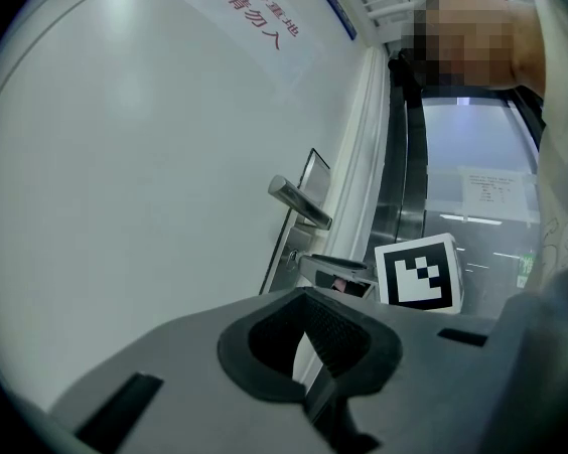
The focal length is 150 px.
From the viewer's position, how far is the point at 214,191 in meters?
0.168

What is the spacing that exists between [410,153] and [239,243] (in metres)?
0.871

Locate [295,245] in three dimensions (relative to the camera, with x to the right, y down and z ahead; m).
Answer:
(0.020, 0.031, 0.260)

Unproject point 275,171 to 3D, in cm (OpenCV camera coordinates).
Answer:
(-1.4, -8.3, 21.9)

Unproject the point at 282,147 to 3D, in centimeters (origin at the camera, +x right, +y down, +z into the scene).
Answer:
(-0.4, -12.4, 21.8)

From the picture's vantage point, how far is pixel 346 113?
12.72 inches

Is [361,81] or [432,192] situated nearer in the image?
[361,81]

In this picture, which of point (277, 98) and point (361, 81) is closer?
point (277, 98)

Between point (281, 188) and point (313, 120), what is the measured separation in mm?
207

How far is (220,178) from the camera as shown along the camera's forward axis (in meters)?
0.169

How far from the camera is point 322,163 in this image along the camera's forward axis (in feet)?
0.922

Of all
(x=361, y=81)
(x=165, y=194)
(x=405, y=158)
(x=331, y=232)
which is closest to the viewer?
(x=165, y=194)

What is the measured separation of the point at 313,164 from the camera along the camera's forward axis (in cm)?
26.2

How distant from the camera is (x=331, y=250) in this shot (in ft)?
0.998

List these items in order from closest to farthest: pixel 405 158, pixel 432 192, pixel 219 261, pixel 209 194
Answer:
pixel 209 194 < pixel 219 261 < pixel 432 192 < pixel 405 158

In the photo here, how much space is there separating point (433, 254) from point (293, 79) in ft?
1.052

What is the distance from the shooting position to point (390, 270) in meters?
0.109

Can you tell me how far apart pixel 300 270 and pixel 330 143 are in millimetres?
272

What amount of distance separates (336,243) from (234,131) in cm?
27.3

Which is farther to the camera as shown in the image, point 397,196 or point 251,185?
point 397,196

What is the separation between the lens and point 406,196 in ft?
1.776

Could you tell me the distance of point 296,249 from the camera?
0.264 m

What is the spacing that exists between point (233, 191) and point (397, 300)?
0.673 feet
